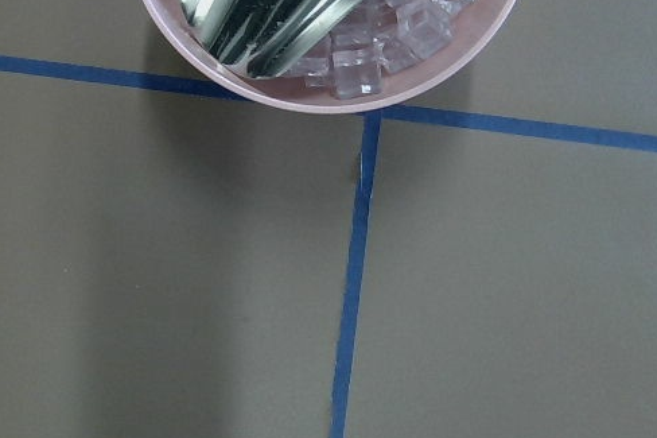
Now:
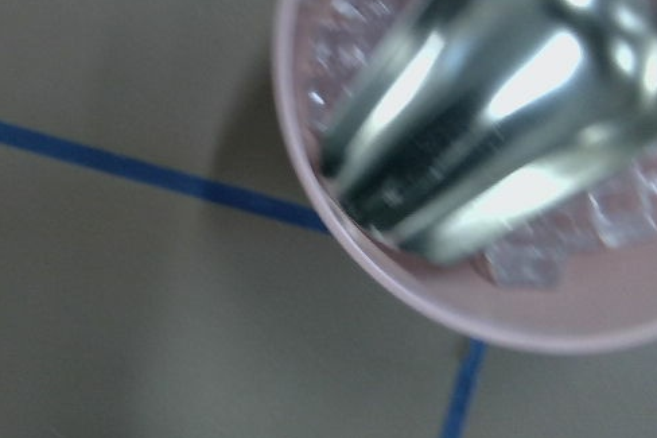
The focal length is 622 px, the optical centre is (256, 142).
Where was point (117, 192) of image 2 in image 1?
[79, 91]
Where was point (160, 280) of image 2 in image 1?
[119, 151]
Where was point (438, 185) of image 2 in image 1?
[271, 24]
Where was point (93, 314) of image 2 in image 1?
[74, 182]
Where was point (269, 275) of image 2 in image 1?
[198, 136]
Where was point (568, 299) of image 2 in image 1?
[385, 92]
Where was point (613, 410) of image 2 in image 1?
[491, 206]
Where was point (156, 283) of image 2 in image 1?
[116, 153]
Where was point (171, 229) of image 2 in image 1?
[121, 113]
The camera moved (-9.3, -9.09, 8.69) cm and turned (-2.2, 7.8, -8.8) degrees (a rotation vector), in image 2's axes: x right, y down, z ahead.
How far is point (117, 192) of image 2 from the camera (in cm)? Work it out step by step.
Match in image 1: (79, 91)
Lens distortion: small
With the camera's turn undone = (79, 91) rotated by (2.2, -7.8, 8.8) degrees = (-5, 29)
Parallax in y = 29 - 192 = -163 px
Pixels from centre = 29 - 142 = -113 px
Depth = (focal length · move down - pixels from centre · move ahead) / parallax = (622 · (-9.09) - (-113) · 8.69) / (-163) = (-5653.98 - (-981.97)) / (-163) = -4672.01 / (-163) = 28.7 cm
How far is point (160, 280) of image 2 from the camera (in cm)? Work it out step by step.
Match in image 1: (119, 151)
Lens distortion: small
With the camera's turn undone = (119, 151) rotated by (2.2, -7.8, 8.8) degrees = (29, 98)
Parallax in y = 98 - 280 = -182 px
Pixels from centre = 98 - 142 = -44 px
Depth = (focal length · move down - pixels from centre · move ahead) / parallax = (622 · (-9.09) - (-44) · 8.69) / (-182) = (-5653.98 - (-382.36)) / (-182) = -5271.62 / (-182) = 29.0 cm
